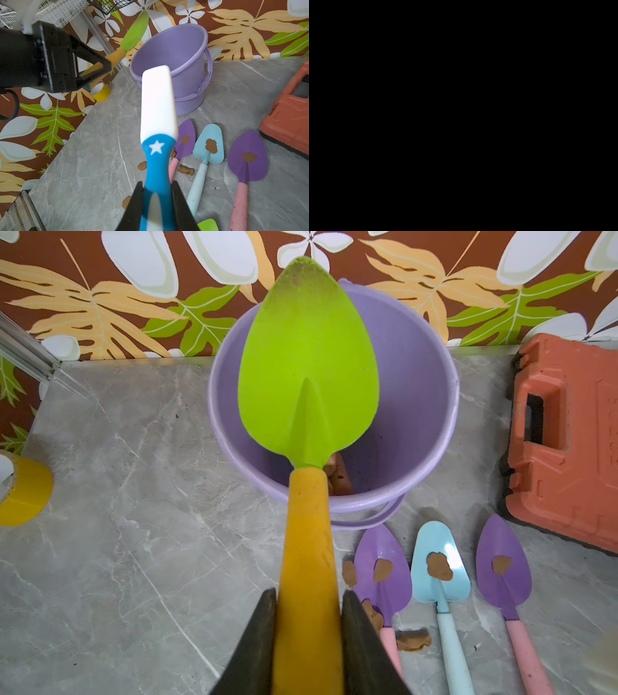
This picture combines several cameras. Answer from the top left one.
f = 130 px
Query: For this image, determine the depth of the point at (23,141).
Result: Looks like 52.2 cm.
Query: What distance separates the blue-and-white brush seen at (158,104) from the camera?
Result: Somewhere near 12.6 cm.
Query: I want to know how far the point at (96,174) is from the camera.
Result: The camera is 43.5 cm from the point at (96,174).
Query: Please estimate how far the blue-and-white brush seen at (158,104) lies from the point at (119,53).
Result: roughly 17.2 cm
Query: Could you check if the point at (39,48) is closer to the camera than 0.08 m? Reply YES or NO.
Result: NO.
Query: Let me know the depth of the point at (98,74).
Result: 20.5 cm or so.
